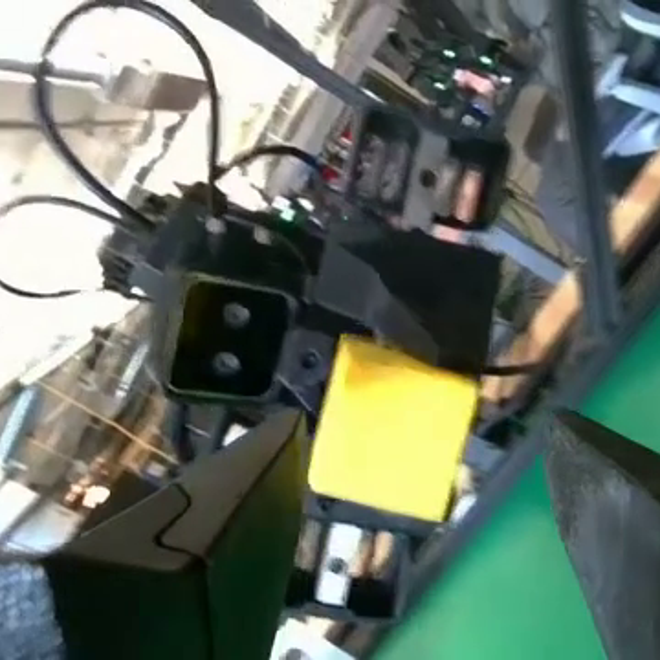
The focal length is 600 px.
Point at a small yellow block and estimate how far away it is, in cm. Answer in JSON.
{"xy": [400, 404], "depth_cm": 13.5}
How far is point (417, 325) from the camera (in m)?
0.149
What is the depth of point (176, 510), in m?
0.067
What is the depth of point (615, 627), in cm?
8.2
